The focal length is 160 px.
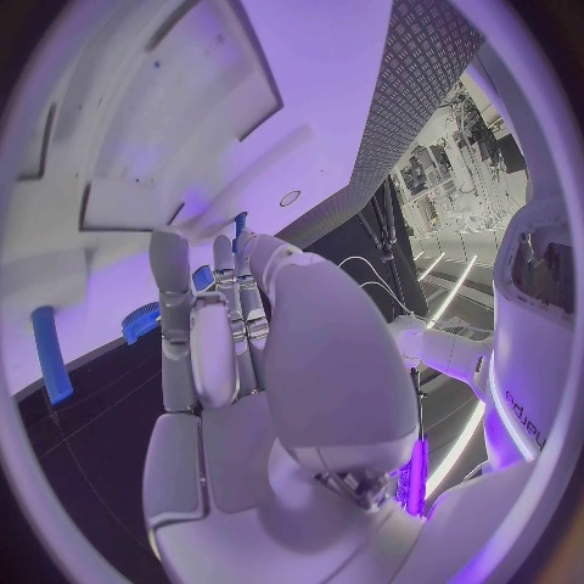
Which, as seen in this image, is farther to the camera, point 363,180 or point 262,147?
point 363,180

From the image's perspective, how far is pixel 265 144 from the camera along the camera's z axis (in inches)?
3.01

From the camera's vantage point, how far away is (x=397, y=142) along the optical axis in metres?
0.144

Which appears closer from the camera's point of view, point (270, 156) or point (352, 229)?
point (270, 156)

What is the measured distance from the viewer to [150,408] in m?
0.548

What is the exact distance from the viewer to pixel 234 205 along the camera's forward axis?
11.2cm

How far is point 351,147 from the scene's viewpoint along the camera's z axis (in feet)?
0.411

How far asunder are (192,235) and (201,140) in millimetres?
79

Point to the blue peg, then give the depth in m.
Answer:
[239,223], 0.125 m

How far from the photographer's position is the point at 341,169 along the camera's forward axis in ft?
0.533

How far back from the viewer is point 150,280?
0.128m

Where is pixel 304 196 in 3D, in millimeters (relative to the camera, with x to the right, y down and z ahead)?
(22, -90, 180)

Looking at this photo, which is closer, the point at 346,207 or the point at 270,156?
the point at 270,156

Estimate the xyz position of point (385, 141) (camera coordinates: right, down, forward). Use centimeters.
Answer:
(11.2, -13.7, 13.6)

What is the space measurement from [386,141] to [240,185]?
0.560ft

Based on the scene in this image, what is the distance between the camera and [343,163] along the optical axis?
0.495 ft

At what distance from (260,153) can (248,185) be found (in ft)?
0.078

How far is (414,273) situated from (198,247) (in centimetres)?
167.7
